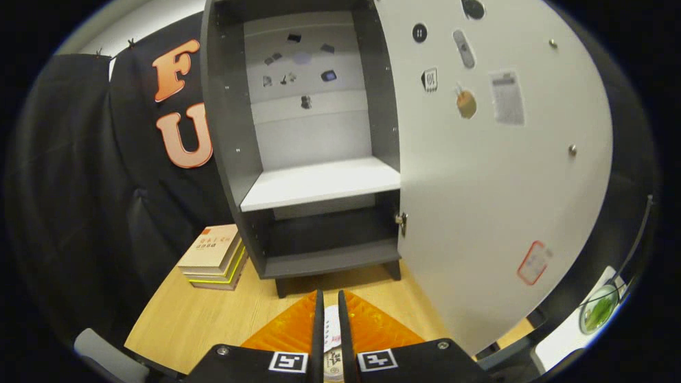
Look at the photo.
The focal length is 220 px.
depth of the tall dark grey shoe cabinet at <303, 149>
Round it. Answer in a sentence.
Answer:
It's roughly 65 cm from the lens.
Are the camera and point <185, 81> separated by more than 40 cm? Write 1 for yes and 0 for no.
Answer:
1
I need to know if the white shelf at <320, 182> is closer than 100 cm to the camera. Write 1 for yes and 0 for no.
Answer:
1
